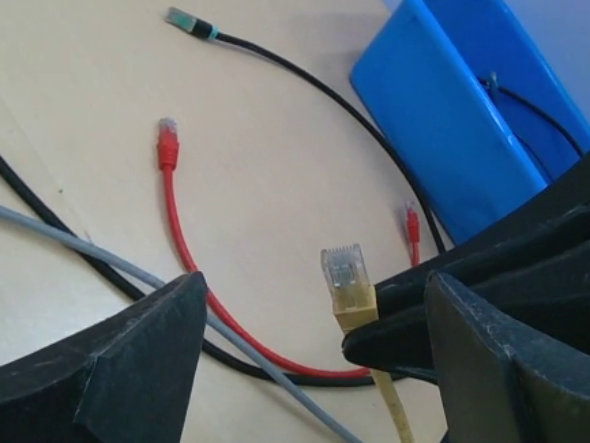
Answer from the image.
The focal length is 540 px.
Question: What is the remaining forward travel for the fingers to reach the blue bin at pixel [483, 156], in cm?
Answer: 29.4

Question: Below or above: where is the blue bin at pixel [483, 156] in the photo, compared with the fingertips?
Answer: above

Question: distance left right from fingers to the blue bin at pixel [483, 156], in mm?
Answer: 149 to the right

